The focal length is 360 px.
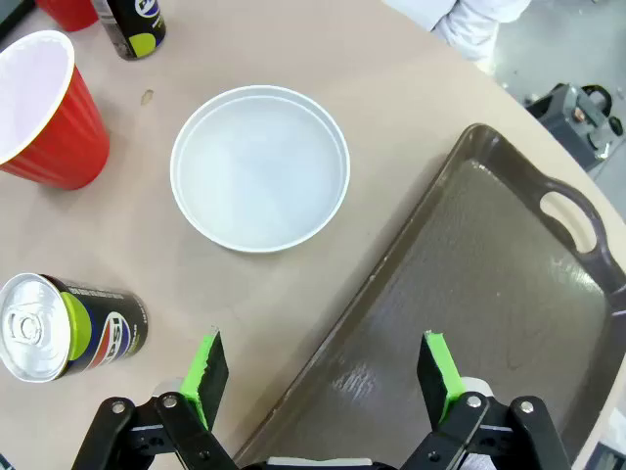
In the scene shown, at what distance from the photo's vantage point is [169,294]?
24.0 centimetres

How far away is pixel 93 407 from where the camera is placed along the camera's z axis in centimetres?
21.6

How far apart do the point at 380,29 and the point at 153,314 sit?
32.3 centimetres

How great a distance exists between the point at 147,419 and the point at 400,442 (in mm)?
214

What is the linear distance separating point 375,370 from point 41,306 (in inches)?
8.47

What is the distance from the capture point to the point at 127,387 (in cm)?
22.3

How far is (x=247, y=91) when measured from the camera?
0.22m

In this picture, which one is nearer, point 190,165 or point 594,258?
point 190,165

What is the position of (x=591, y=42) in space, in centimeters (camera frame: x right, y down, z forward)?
(141.8, -103.7, 122.3)

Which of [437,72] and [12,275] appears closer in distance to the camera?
[12,275]

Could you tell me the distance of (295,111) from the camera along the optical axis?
0.766ft

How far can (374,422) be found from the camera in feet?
0.78

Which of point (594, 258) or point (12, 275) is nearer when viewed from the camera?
point (12, 275)

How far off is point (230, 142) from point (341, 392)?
195 millimetres

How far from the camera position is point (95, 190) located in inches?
9.61

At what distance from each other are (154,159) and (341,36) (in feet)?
0.66

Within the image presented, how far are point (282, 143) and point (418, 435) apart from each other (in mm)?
245

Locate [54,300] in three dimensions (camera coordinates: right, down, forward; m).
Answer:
(-0.117, 0.026, 0.126)

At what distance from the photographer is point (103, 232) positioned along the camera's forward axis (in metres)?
0.24

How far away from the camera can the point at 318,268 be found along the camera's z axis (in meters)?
0.26

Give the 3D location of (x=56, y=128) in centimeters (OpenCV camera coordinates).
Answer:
(-14.6, -6.4, 15.3)
